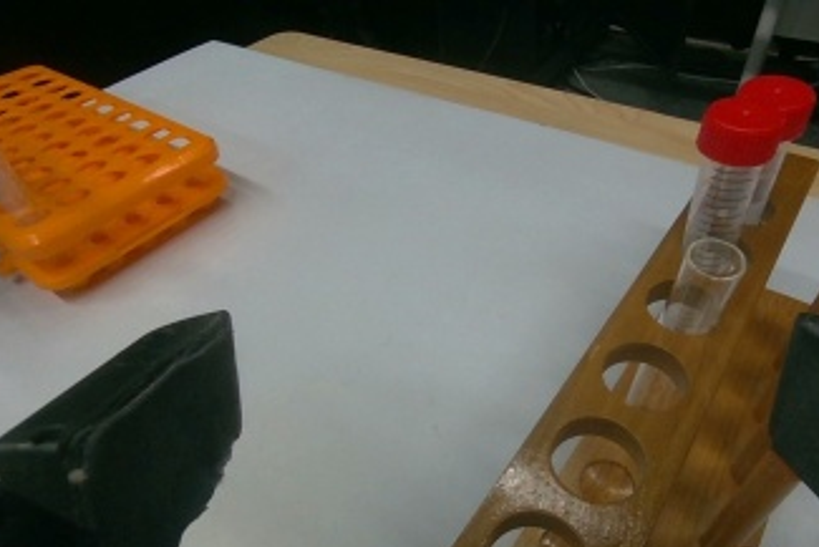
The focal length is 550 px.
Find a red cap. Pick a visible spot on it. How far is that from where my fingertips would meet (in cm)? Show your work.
Where the fingertips would meet: at (490, 334), depth ≈ 11.2 cm
Red cap: at (739, 134), depth ≈ 14.5 cm
Forward = object depth − fingertip depth = 14.5 − 11.2 = 3.3 cm
Right of the fingertips ≈ 6.9 cm
Down from the fingertips ≈ -5.1 cm
Distance = √(forward² + right² + down²) = √(3.3² + 6.9² + (-5.1)²) = 9.2 cm
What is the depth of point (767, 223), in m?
0.19
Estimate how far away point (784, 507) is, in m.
0.20
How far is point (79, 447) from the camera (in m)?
0.05
